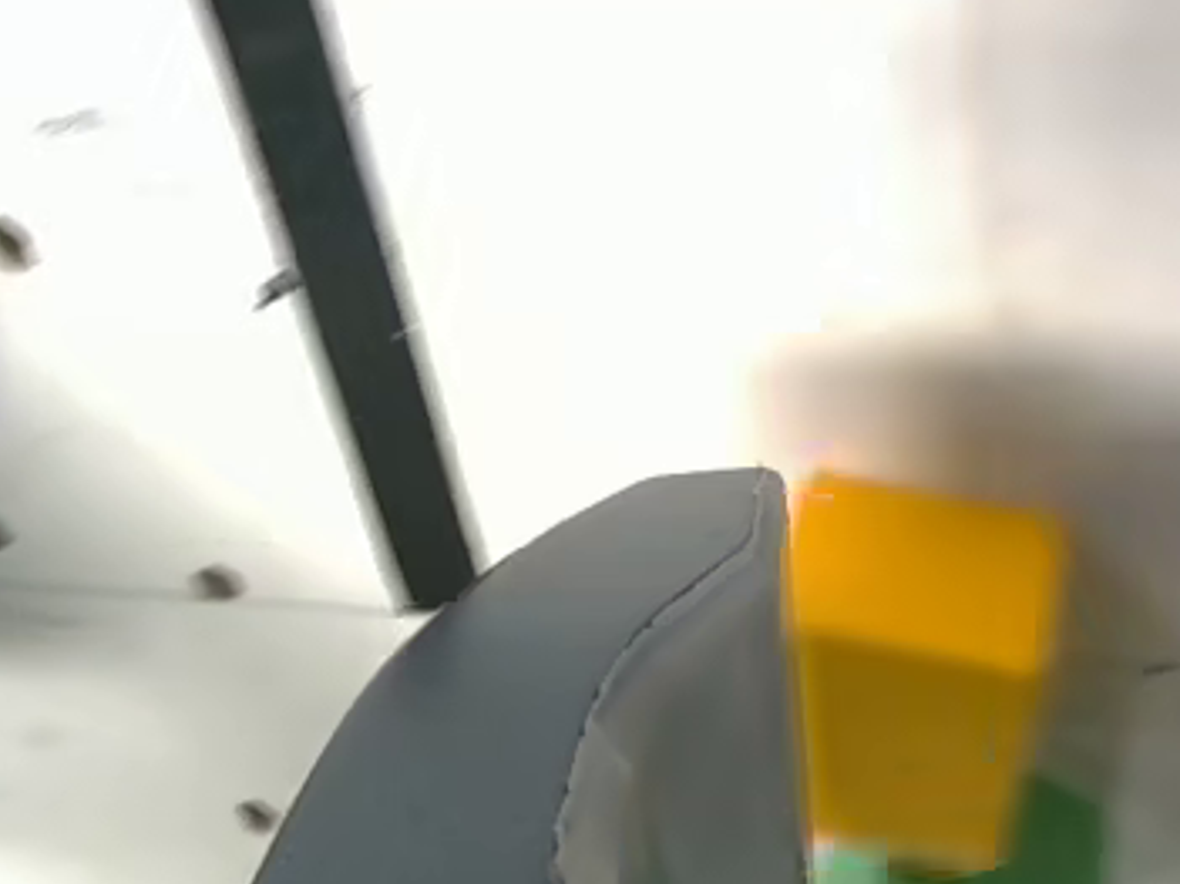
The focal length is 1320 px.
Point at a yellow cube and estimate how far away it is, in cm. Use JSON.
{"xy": [926, 593], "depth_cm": 18.4}
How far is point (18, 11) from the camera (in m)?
0.193
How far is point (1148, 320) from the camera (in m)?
0.180
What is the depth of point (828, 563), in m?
0.189
